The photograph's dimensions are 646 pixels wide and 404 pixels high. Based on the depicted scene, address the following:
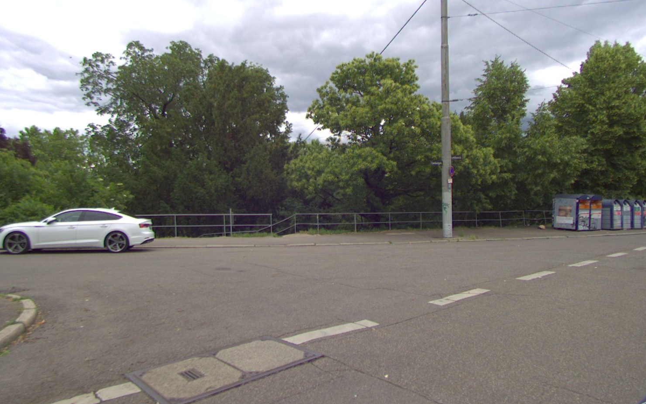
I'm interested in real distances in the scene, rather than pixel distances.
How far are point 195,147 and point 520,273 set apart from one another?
700 inches

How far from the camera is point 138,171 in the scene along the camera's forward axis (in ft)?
80.6

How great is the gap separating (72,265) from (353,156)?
13150mm

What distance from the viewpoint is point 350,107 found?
835 inches

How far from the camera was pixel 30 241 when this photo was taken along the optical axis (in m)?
12.5

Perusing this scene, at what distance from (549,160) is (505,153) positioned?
7.38ft

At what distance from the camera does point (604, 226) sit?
25.5 metres

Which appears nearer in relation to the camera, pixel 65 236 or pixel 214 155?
pixel 65 236

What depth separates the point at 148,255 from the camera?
39.9 feet

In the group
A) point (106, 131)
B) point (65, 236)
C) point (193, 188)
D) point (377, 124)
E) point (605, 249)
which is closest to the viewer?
point (65, 236)

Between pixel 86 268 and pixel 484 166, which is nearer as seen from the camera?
pixel 86 268

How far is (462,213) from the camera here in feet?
109

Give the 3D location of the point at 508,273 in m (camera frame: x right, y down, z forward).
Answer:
(3.82, 1.42, 9.33)

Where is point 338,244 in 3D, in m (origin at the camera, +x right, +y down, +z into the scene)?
(0.56, 1.52, 16.10)

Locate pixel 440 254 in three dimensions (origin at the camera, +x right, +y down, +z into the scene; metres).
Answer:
(3.28, 1.41, 12.54)

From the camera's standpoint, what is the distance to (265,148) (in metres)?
23.1

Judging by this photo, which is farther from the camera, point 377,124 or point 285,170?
point 377,124

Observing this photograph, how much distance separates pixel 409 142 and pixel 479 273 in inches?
471

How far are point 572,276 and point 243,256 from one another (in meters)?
7.76

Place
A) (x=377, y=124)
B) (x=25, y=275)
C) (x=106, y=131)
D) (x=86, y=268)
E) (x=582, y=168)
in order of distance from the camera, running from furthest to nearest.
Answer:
(x=582, y=168) → (x=106, y=131) → (x=377, y=124) → (x=86, y=268) → (x=25, y=275)

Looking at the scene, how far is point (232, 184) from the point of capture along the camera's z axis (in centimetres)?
2357

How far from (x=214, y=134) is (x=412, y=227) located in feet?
38.1

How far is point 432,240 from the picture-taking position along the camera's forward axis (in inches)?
714
